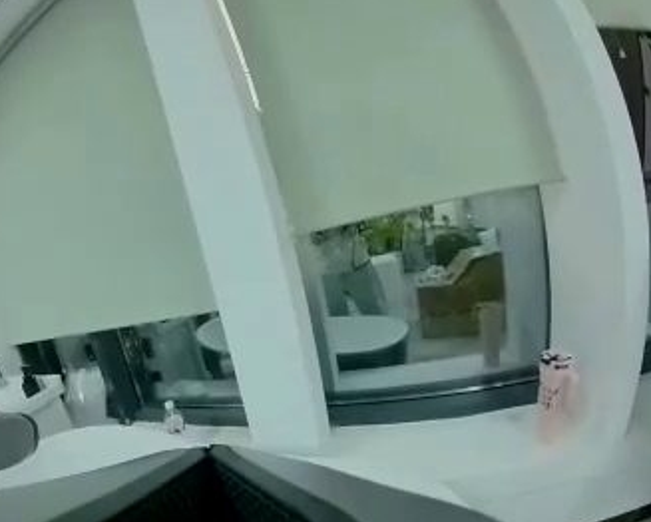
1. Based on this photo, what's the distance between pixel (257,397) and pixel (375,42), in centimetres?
Estimated: 105.7 centimetres.
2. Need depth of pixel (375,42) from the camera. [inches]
31.9 inches, roughly.
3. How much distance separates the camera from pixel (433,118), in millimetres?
Around 822 millimetres.
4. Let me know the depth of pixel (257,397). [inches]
It's roughly 30.9 inches from the lens.
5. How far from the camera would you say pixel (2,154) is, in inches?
That's 36.7 inches.
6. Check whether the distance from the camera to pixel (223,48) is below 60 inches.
yes
